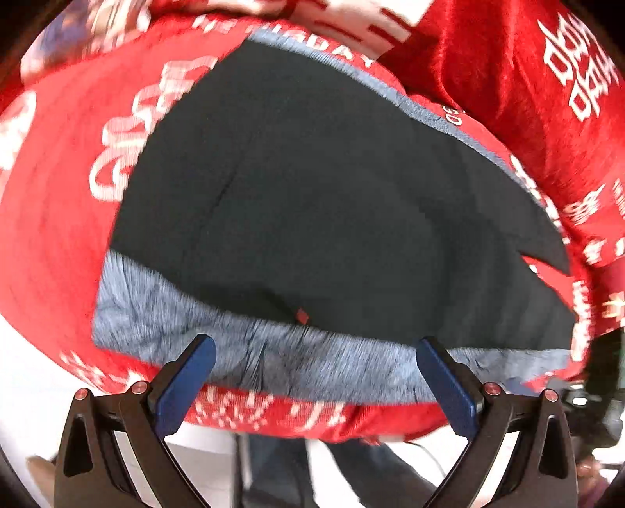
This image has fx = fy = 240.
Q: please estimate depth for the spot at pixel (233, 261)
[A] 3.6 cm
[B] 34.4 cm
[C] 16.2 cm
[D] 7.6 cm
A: C
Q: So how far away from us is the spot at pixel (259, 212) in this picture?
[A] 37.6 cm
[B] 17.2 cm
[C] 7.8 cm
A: B
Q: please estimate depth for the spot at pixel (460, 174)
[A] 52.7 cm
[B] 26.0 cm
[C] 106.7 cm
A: B
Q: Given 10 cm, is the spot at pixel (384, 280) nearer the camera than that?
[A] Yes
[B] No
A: B
